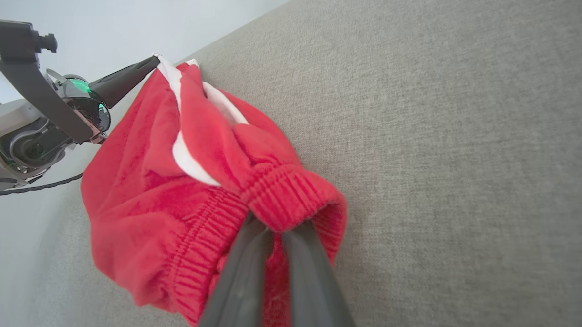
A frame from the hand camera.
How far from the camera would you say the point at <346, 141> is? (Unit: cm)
13.7 cm.
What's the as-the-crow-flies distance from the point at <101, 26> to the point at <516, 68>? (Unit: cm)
75.7 cm.
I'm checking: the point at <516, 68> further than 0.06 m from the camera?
Yep.
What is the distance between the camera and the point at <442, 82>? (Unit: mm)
125 mm.
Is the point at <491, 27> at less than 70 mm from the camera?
Nope.
